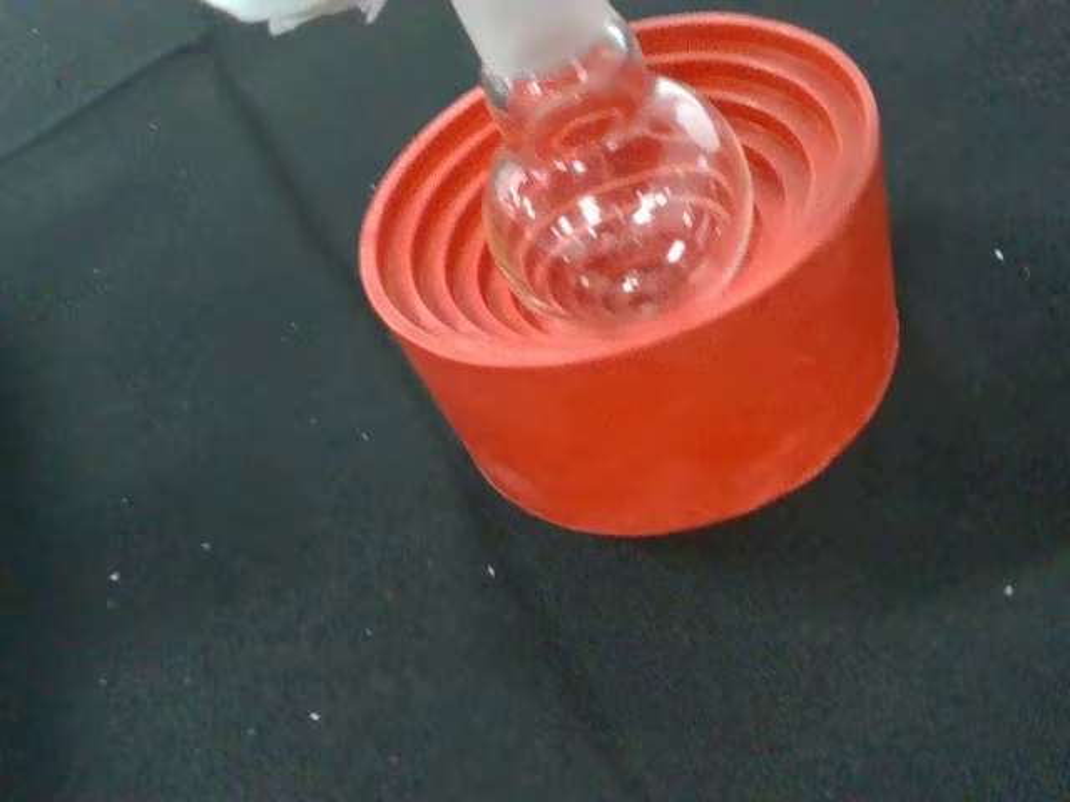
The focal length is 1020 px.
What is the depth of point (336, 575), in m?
0.208
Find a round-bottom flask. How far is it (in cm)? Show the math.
Location: (617, 191)
Edge pixels: (495, 261), (721, 118)
Size in the image = √((721 − 495)² + (261 − 118)²) = 267 px
True size ≈ 4.8 cm
Depth = focal length × true size ÷ size in the image = 1020 × 4.8 ÷ 267 = 18.3 cm
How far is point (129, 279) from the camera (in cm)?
30.8
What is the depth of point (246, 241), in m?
0.300
